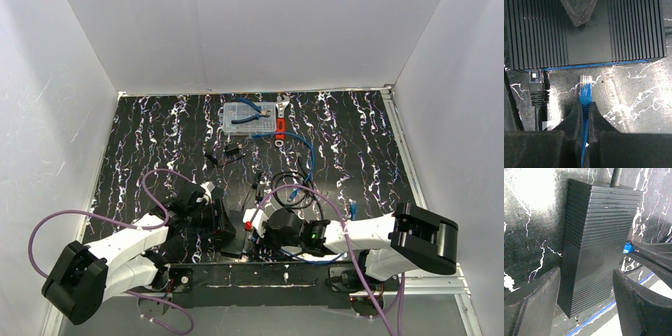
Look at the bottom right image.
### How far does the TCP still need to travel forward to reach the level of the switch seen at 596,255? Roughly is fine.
approximately 0.01 m

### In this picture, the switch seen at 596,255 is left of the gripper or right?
right

